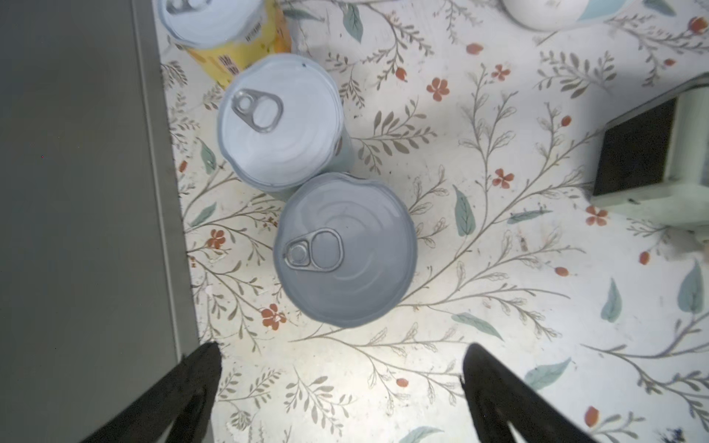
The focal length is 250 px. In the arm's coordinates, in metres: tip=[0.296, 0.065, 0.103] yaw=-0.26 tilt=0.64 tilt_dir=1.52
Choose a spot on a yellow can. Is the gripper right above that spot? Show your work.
Yellow can: at (230, 33)
Spot straight below the gripper: (348, 333)
Offset right in the picture ≈ -0.073 m
Offset up in the picture ≈ 0.164 m
Picture right, in the arm's axes = (cos(yaw), sin(yaw)) = (cos(-0.26), sin(-0.26)) = (0.966, -0.257)
Picture up, in the arm's axes = (-sin(yaw), cos(yaw)) = (0.257, 0.966)
Move = offset right * picture right + offset up * picture up = -0.073 * (0.966, -0.257) + 0.164 * (0.257, 0.966) = (-0.028, 0.177) m
Goal = tip + move = (0.296, 0.065) + (-0.028, 0.177) = (0.268, 0.242) m
Distance to move = sqrt((-0.028)^2 + 0.177^2) = 0.179 m
Lined up (within 0.02 m)? 0.179 >= 0.02, so no
